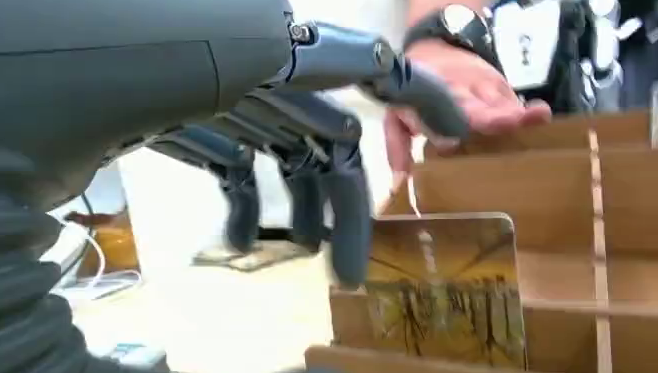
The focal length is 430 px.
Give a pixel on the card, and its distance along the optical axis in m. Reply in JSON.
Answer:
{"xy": [445, 287], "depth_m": 0.138}

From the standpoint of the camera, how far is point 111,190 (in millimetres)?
747

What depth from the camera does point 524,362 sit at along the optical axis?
0.130 m

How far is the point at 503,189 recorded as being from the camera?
222 millimetres

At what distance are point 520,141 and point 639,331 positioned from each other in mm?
143

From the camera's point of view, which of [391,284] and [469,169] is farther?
[469,169]

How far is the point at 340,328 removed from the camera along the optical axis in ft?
0.554

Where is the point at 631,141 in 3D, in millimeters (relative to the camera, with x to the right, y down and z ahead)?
(154, -23, 209)

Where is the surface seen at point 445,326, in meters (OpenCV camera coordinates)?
(0.040, 0.048, 0.141)

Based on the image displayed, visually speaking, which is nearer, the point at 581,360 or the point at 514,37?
the point at 581,360

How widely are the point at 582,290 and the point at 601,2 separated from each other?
73.25 inches

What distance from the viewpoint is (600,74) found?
162.2cm

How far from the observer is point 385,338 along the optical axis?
0.515 ft

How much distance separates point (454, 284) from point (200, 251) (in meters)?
0.502

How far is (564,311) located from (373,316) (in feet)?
0.214

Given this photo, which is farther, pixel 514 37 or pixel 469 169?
pixel 514 37

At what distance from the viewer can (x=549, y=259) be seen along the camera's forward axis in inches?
8.29

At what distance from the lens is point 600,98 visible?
163.3 centimetres
